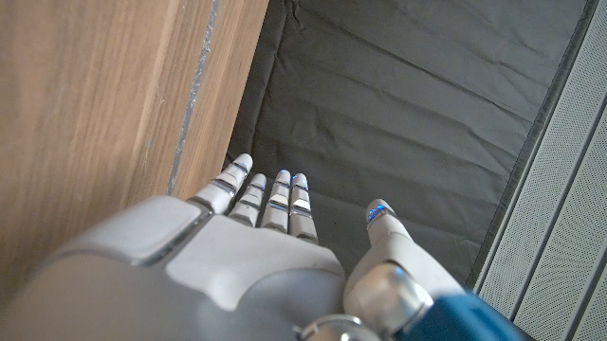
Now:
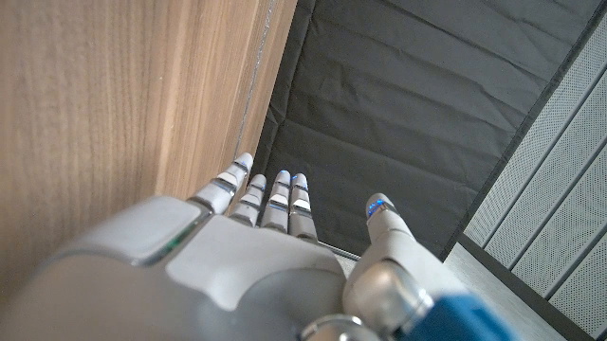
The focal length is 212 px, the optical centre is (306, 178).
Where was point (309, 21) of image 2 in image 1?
[275, 57]
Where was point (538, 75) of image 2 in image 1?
[522, 116]
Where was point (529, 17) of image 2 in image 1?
[505, 60]
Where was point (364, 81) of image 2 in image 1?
[343, 125]
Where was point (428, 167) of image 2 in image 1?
[424, 220]
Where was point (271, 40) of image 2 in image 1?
[220, 72]
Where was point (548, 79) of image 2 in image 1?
[532, 120]
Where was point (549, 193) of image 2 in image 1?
[532, 231]
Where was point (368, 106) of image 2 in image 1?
[350, 153]
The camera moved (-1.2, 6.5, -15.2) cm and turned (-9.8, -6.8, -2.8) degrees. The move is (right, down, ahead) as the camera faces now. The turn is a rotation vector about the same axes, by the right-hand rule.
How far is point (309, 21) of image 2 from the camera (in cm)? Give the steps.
In image 1: (275, 57)
Lens distortion: small, but non-square pixels can throw off triangulation
Depth by eye: about 62.4 cm
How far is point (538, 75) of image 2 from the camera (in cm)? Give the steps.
In image 1: (522, 116)
Lens distortion: small, but non-square pixels can throw off triangulation
Depth by eye: about 65.6 cm
